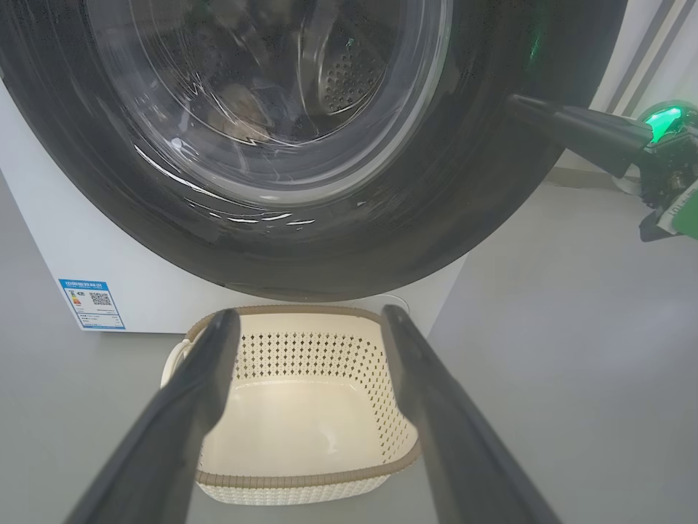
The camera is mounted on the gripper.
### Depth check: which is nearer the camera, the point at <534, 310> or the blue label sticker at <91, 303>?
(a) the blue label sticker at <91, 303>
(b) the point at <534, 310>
(a)

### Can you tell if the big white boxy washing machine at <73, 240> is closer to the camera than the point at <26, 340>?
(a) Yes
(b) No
(a)

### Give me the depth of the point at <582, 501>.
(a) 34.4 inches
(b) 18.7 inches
(b)

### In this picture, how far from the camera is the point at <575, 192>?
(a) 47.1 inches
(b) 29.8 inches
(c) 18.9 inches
(a)

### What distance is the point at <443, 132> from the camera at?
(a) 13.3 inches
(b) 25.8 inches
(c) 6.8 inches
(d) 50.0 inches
(a)

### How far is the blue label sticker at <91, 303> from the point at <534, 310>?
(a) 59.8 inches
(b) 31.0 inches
(b)

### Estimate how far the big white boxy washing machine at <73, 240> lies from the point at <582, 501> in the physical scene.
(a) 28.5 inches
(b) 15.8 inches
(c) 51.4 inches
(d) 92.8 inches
(a)

